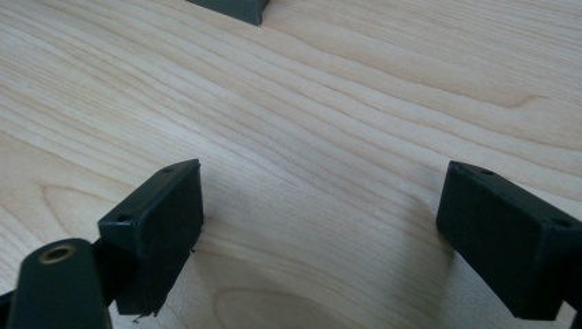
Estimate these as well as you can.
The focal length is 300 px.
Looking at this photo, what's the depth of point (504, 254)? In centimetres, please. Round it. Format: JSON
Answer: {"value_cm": 7}
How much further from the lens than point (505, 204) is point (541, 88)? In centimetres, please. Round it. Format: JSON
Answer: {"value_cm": 6}
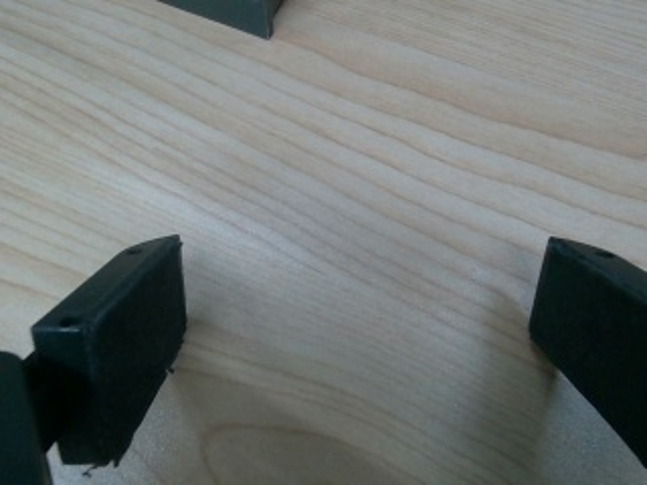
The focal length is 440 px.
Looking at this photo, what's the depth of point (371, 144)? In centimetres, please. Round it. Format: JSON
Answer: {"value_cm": 13}
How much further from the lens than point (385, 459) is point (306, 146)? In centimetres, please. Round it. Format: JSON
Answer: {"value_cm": 4}
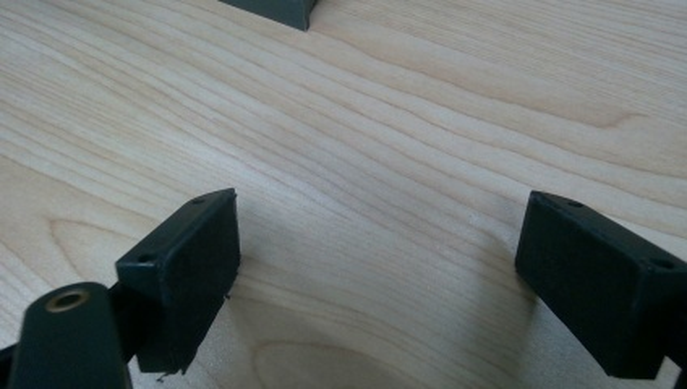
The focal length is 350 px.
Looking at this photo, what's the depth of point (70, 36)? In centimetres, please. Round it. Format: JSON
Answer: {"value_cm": 15}
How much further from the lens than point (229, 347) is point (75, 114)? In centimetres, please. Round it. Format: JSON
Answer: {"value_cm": 4}
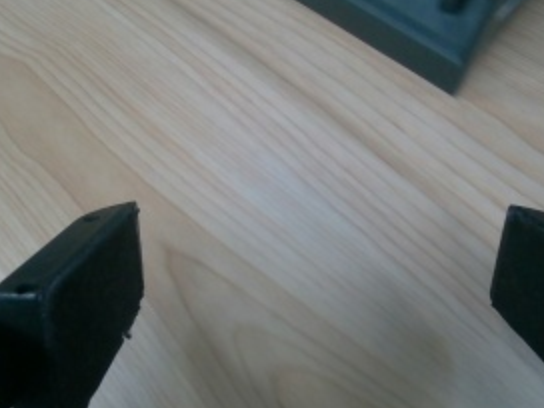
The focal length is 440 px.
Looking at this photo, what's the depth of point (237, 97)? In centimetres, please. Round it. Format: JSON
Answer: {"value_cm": 16}
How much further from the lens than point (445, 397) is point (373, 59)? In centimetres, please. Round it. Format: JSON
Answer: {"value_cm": 6}
